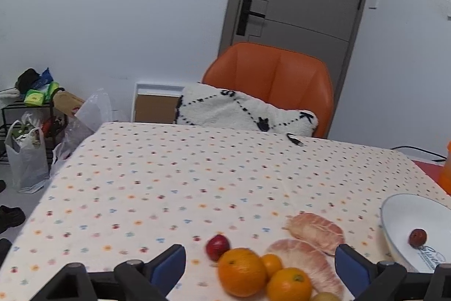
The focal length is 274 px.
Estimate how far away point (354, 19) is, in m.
1.557
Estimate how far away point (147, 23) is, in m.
1.332
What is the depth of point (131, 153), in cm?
39.2
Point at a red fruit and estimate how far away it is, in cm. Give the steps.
Location: (217, 245)
Edges: (207, 255), (226, 237)
Apparent size = sqrt((226 - 207)**2 + (255 - 237)**2) = 26 px
True size ~ 2.5 cm
Depth = focal length * true size / apparent size = 274 * 2.5 / 26 = 26.3 cm
